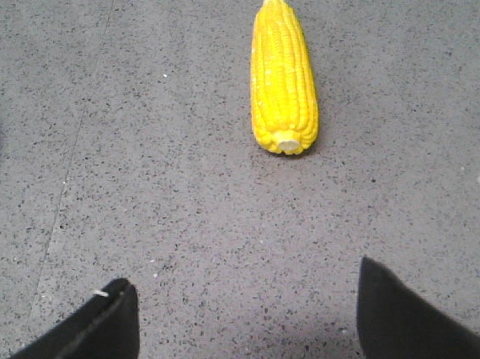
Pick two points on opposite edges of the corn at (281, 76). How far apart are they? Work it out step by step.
True size ≈ 4.9 cm
Endpoints: (251, 76), (312, 76)
Size in pixels = 312 − 251 = 61 px
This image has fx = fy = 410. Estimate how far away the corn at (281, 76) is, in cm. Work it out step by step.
Depth = focal length × true size ÷ size in pixels = 410 × 4.9 ÷ 61 = 32.9 cm
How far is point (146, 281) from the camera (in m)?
0.28
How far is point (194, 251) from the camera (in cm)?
29.1
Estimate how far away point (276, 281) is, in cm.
28.1
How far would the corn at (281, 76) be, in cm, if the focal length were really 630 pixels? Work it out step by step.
Depth = focal length × true size ÷ size in pixels = 630 × 4.9 ÷ 61 = 50.6 cm
